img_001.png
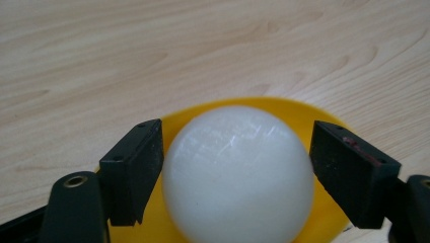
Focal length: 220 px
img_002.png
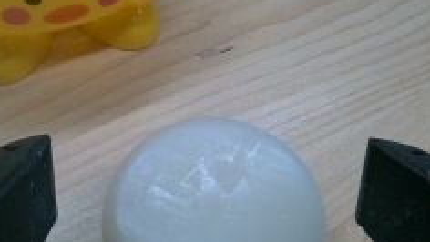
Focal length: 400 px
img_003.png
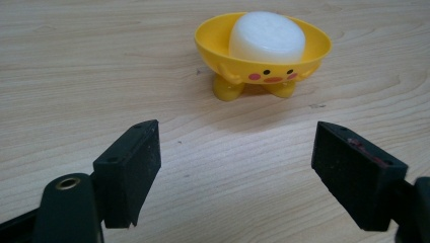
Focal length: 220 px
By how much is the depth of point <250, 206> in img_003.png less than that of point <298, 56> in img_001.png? 1.3 inches
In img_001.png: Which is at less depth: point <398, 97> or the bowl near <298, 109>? the bowl near <298, 109>
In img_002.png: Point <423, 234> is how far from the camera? 3.0 inches
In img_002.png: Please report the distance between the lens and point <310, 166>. 6.5 inches
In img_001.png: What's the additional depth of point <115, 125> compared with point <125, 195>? 3.8 inches
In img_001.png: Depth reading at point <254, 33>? 8.2 inches
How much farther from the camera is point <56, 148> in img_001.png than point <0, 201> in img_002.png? 3.5 inches
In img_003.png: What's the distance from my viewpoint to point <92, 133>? 7.1 inches
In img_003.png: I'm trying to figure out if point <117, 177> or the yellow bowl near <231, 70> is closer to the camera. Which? point <117, 177>
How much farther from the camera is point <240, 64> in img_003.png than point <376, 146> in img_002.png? 3.3 inches
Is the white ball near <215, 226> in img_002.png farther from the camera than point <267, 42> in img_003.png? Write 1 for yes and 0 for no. 0
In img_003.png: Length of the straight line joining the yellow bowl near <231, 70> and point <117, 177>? 5.4 inches
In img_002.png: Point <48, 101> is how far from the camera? 6.6 inches
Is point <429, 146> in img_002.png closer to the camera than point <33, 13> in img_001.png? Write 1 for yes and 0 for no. 1
